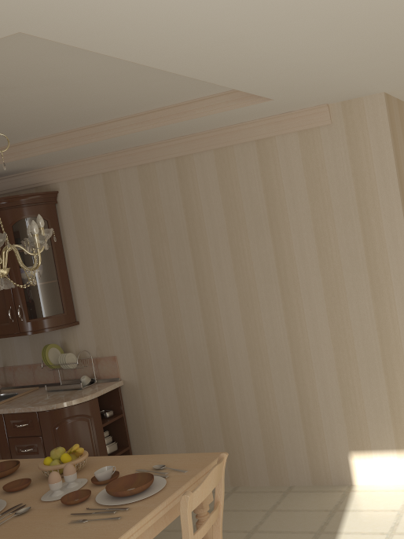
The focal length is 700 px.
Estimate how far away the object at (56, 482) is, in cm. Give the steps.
Endpoints: (52, 471), (57, 492)
Physical size ~ 9.6 cm
Apparent size = sqrt((57 - 52)**2 + (492 - 471)**2) = 22 px
Distance from the camera = focal length * physical size / apparent size = 700 * 9.6 / 22 = 305.5 cm
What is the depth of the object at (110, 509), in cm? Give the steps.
Endpoints: (86, 509), (129, 509)
Physical size ~ 17.5 cm
Apparent size = 129 - 86 = 43 px
Distance from the camera = focal length * physical size / apparent size = 700 * 17.5 / 43 = 284.9 cm
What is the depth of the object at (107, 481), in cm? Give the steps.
Endpoints: (90, 481), (119, 474)
Physical size ~ 13.4 cm
Apparent size = sqrt((119 - 90)**2 + (481 - 474)**2) = 30 px
Distance from the camera = focal length * physical size / apparent size = 700 * 13.4 / 30 = 312.7 cm
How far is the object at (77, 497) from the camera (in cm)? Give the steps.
Endpoints: (61, 502), (91, 492)
Physical size ~ 13.6 cm
Apparent size = sqrt((91 - 61)**2 + (502 - 492)**2) = 32 px
Distance from the camera = focal length * physical size / apparent size = 700 * 13.6 / 32 = 297.5 cm
